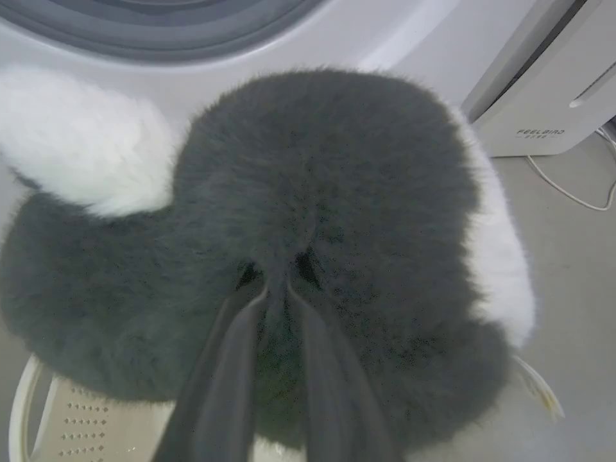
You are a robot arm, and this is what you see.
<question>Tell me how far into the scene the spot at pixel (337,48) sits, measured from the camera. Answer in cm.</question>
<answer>27.1 cm</answer>
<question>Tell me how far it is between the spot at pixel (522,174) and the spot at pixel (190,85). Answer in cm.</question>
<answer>83.4 cm</answer>
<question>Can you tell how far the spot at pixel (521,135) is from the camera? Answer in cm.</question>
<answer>72.5 cm</answer>
